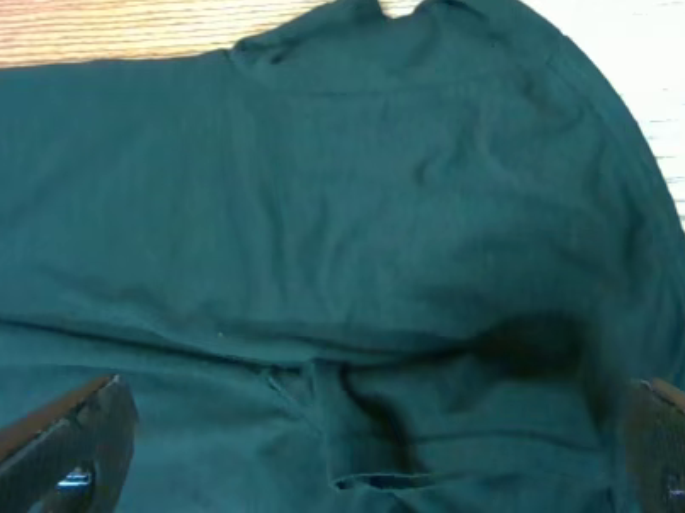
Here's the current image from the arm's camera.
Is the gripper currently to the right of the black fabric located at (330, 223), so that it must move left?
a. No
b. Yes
b.
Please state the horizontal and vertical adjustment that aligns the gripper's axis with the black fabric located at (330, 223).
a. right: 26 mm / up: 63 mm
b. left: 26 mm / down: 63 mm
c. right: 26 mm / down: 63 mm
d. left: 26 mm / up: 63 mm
b.
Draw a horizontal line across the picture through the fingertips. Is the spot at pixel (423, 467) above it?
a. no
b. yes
a.
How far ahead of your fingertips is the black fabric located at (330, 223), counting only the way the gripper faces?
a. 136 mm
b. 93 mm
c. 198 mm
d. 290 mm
c.
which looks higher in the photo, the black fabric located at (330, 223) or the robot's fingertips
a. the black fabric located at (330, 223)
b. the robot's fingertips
a.
